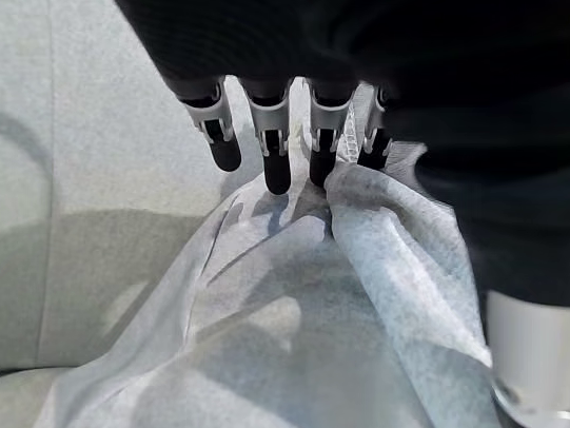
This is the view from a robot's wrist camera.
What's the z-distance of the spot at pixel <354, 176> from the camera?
About 163 mm from the camera.
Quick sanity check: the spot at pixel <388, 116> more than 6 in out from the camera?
no
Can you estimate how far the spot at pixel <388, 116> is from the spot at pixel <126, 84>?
Best guess: 266 mm.
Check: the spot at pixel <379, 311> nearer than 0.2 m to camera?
yes
